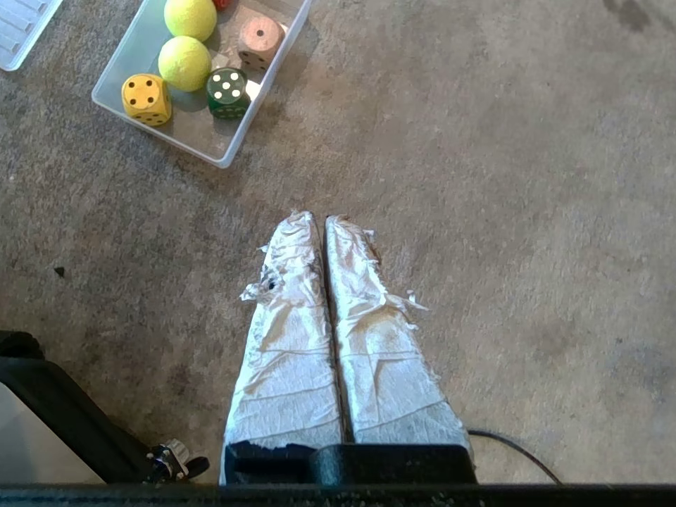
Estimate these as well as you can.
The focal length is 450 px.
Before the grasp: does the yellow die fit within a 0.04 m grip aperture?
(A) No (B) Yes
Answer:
(A)
